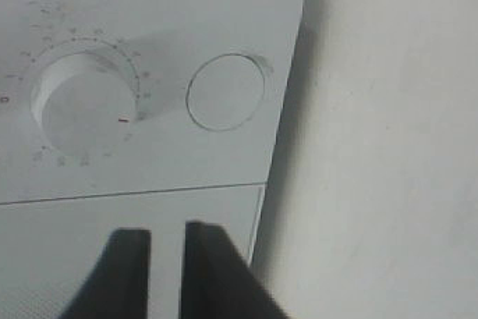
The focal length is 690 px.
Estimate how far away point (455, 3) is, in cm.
22.8
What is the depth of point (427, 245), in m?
0.241
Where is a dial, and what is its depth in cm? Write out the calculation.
Location: (84, 100)
Opposite edges: (59, 60), (111, 149)
Span in pixels = √((111 − 59)² + (149 − 60)²) = 103 px
Real span ≈ 3.9 cm
Depth = focal length × real span ÷ span in pixels = 690 × 3.9 ÷ 103 = 26.1 cm
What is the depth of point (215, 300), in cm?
9.0
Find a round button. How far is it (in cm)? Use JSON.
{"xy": [226, 91], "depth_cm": 28.7}
